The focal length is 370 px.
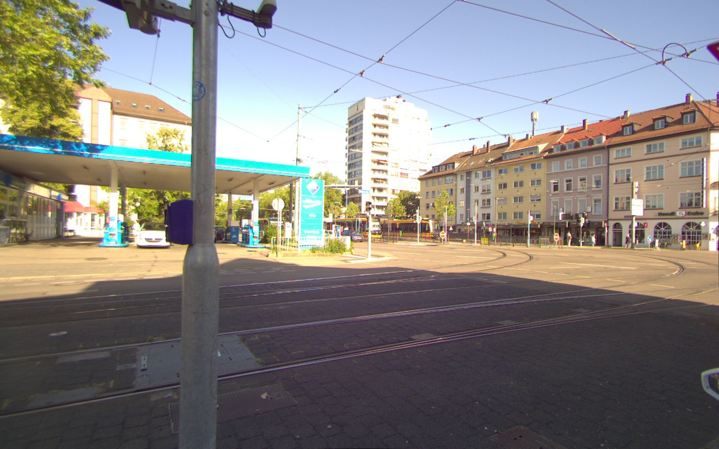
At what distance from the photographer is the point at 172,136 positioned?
5075 centimetres

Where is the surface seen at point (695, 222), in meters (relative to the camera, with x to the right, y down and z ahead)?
(40.64, -0.62, 45.00)

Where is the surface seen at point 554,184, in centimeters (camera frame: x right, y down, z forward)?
(3368, -724, 6471)

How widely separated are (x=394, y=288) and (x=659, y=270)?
1080 cm

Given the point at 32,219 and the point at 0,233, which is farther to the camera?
the point at 32,219

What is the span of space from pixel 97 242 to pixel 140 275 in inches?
524

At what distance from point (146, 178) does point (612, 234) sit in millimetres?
60712

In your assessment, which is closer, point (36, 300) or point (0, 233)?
point (36, 300)

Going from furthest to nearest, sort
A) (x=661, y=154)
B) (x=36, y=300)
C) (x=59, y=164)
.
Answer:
(x=661, y=154) → (x=59, y=164) → (x=36, y=300)

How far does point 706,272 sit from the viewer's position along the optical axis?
1273cm

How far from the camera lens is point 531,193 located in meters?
65.6

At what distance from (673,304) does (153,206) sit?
54108 mm

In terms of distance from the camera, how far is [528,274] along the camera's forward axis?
11.4 meters

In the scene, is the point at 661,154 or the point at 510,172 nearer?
the point at 661,154

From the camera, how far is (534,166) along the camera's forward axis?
65.1m

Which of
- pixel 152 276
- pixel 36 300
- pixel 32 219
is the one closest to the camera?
pixel 36 300

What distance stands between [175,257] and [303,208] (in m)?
6.61

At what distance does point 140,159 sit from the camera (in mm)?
19671

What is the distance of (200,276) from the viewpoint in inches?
397

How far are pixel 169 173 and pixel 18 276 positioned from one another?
15.3 metres

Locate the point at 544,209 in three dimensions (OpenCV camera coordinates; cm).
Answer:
(3134, -297, 6332)

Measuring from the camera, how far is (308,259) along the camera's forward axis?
53.4 ft

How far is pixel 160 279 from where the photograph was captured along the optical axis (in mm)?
9664
